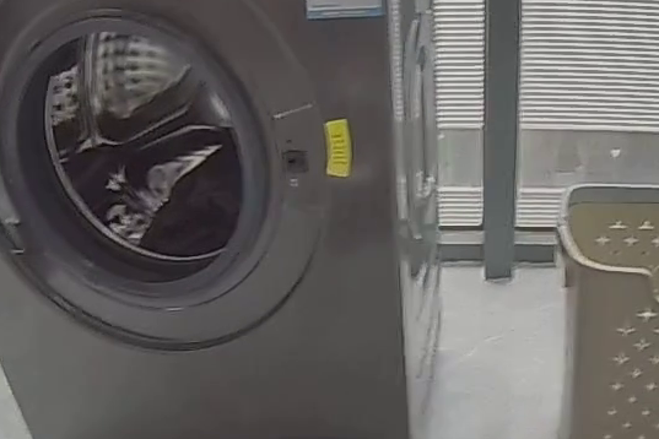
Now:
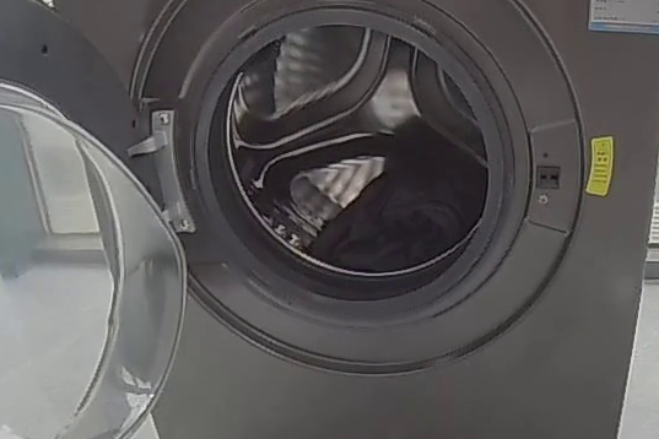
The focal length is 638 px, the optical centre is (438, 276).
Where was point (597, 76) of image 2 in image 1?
[322, 62]
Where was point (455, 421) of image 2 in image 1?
[257, 396]
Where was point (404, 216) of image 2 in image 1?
[202, 203]
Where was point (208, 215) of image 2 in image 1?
[27, 208]
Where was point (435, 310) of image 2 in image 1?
[219, 290]
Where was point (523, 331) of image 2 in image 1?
[298, 309]
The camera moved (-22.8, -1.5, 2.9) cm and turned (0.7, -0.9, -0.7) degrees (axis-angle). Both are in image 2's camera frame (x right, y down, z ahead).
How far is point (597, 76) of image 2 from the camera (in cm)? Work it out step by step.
In image 1: (322, 62)
Lens distortion: too large to triangulate
Estimated depth ≈ 52.5 cm
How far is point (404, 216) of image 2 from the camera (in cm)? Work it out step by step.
In image 1: (202, 203)
Lens distortion: too large to triangulate
Estimated depth ≈ 70.3 cm
